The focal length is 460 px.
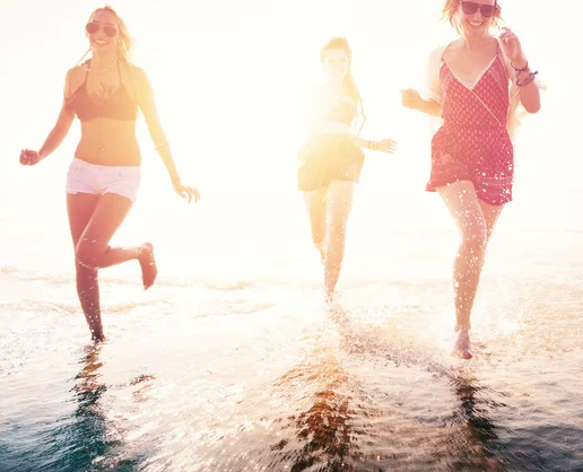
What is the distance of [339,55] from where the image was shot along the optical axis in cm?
476

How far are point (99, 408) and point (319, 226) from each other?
3.47 metres

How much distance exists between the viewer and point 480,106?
10.0 feet

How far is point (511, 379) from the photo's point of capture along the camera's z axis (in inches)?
88.2

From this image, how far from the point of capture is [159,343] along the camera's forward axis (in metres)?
3.16

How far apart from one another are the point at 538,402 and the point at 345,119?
11.3 ft

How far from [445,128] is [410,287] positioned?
2.78 m

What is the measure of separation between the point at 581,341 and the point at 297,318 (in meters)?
2.00

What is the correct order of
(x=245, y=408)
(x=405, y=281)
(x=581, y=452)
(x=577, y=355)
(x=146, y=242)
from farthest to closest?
(x=405, y=281), (x=146, y=242), (x=577, y=355), (x=245, y=408), (x=581, y=452)

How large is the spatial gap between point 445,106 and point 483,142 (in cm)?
37

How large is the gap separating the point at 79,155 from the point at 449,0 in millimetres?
2903

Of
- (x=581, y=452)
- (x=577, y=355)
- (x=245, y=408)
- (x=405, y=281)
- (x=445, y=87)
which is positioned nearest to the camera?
(x=581, y=452)

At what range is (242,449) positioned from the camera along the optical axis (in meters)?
1.59

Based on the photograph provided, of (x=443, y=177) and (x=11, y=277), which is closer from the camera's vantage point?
(x=443, y=177)

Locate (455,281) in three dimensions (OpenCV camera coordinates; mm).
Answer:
(1067, 296, 2999)

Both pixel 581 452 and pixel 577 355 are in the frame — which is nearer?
pixel 581 452

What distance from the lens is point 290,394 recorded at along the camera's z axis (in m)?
2.12

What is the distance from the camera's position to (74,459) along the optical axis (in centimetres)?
155

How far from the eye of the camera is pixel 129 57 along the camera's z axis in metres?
3.61

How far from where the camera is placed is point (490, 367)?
8.17 ft

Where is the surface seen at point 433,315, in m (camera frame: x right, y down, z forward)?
(1.24, 0.69, 4.04)

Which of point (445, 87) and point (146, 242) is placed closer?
point (445, 87)

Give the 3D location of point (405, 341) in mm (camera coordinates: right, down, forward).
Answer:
(761, 706, 3106)
